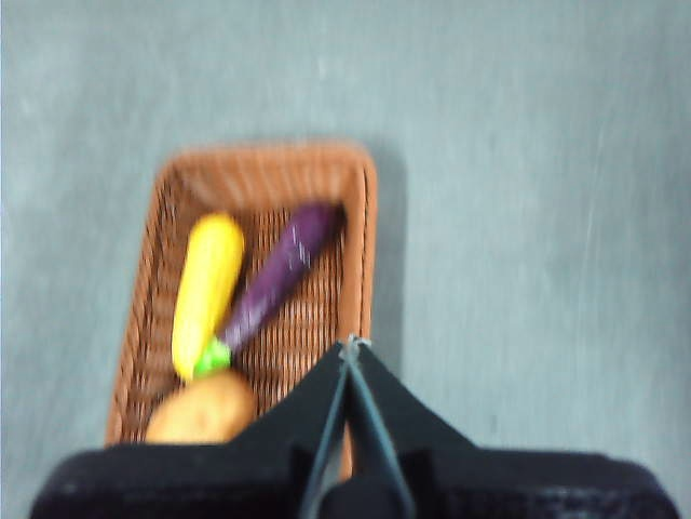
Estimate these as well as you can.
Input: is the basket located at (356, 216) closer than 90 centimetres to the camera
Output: Yes
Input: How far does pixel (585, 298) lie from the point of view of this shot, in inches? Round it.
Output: Close to 16 inches.
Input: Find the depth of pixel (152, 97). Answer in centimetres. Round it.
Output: Its depth is about 53 centimetres.
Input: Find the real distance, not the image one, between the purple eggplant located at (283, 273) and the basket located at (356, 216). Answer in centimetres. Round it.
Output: My estimate is 7 centimetres.
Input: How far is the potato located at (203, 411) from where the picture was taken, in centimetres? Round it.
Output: Roughly 35 centimetres from the viewpoint.
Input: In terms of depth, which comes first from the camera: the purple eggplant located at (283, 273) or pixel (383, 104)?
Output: The purple eggplant located at (283, 273) is nearer.
